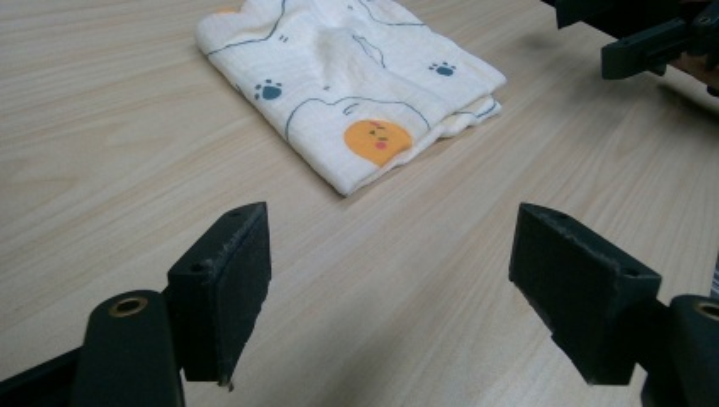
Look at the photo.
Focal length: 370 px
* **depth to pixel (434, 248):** 6.6 inches
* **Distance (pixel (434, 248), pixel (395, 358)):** 2.1 inches
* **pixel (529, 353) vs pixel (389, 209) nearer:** pixel (529, 353)
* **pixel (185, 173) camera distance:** 6.6 inches
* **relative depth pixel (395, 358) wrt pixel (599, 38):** -9.0 inches
